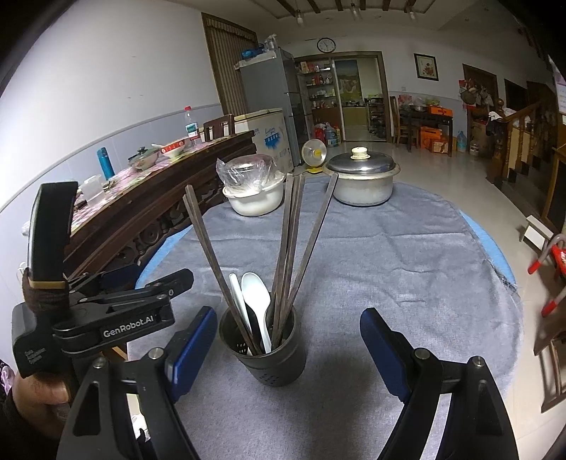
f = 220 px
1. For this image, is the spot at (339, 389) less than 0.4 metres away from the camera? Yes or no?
yes
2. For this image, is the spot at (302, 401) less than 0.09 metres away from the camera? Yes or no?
no
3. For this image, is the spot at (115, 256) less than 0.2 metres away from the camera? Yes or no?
no
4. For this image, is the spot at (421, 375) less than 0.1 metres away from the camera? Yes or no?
yes
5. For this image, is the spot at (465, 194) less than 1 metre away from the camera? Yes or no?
no
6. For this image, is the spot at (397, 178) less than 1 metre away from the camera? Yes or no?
no
